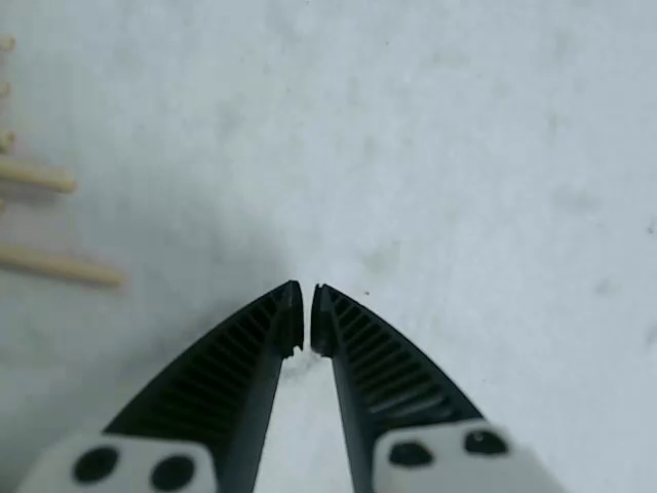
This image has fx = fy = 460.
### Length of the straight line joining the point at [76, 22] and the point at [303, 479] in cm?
16 cm.

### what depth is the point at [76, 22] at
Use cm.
14 cm.

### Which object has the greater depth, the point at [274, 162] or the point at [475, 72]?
The point at [475, 72].

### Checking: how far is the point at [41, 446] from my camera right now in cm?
13 cm.

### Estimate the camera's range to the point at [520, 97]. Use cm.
19 cm.

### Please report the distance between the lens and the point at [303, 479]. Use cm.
16 cm.

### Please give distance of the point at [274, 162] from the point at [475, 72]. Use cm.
9 cm.

